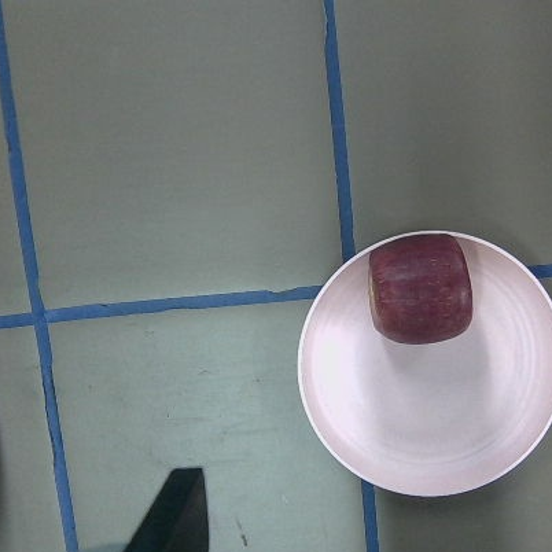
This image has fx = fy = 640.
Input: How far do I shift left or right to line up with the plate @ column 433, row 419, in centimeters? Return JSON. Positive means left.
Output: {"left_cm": -4.5}
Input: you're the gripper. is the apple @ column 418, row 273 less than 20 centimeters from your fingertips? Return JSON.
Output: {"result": false}
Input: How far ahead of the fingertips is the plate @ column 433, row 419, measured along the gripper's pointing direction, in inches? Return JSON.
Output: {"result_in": 12.9}
